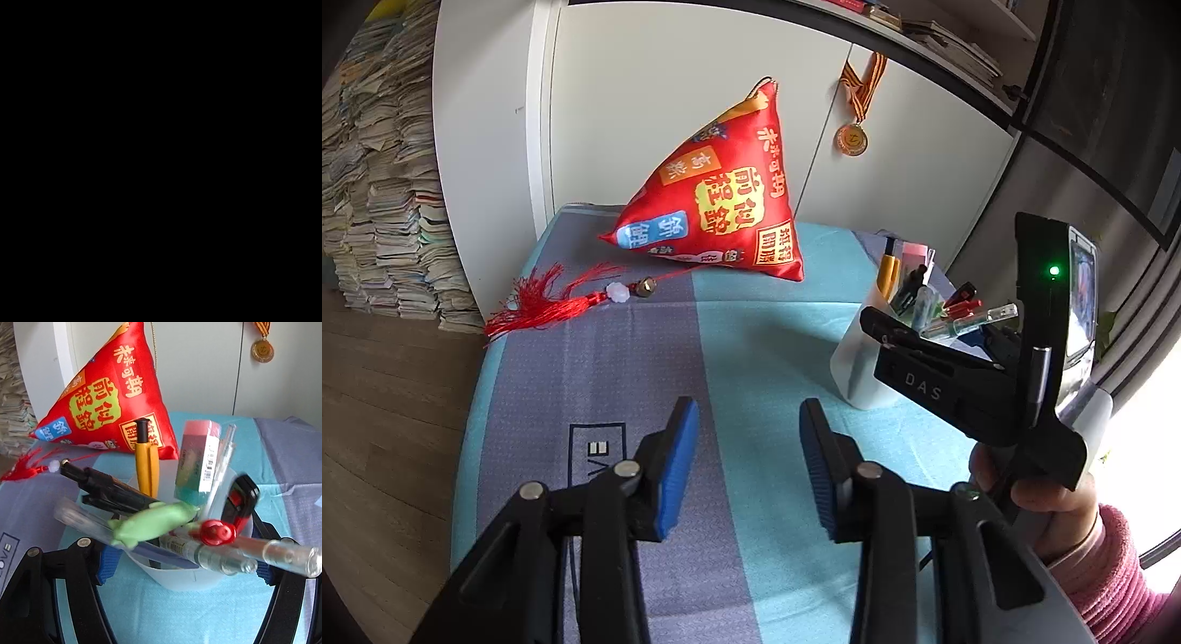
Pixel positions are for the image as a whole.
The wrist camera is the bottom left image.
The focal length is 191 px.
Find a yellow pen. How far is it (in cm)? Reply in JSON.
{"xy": [146, 467], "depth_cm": 10.6}
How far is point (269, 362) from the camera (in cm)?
44.7
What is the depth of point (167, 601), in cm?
12.6
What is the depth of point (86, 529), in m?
0.069
